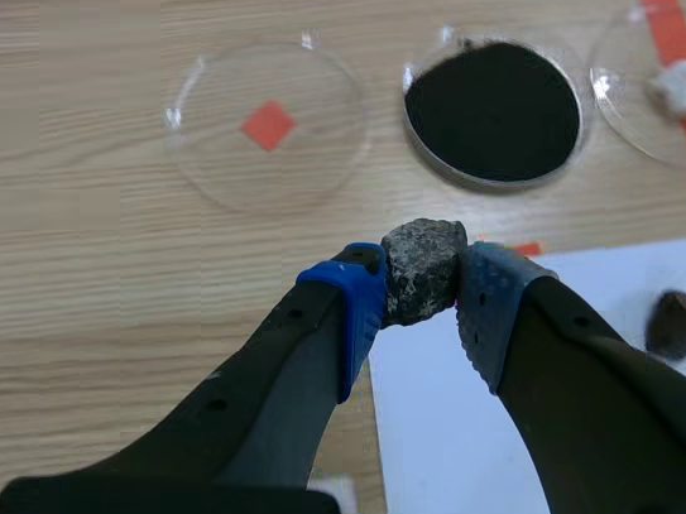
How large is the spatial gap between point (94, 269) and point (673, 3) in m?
0.31

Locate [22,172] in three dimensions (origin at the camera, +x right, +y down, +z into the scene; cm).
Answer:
(-14.3, -3.8, 22.6)

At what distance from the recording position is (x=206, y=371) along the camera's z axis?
0.652 ft

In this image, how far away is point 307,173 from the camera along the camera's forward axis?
22.1cm

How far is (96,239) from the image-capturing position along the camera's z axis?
21.6cm

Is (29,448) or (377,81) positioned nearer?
(29,448)

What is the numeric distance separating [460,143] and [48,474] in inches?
8.35

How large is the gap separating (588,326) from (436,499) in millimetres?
115

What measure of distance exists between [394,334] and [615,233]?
4.22 inches

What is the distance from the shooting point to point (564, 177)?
0.22 m

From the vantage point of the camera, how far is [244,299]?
0.676 feet

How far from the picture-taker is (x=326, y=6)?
24.7 cm

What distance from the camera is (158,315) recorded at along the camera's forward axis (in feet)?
0.68

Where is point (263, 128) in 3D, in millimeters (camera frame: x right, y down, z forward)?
(-36, -59, 228)

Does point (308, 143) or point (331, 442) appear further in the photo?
point (308, 143)

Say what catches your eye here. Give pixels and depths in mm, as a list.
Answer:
- rough grey-black mineral [425, 269]: 139 mm
- empty petri dish [264, 128]: 228 mm
- white paper sheet [464, 452]: 187 mm

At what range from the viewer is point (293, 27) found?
0.800 ft

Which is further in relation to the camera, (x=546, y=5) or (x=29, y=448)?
(x=546, y=5)
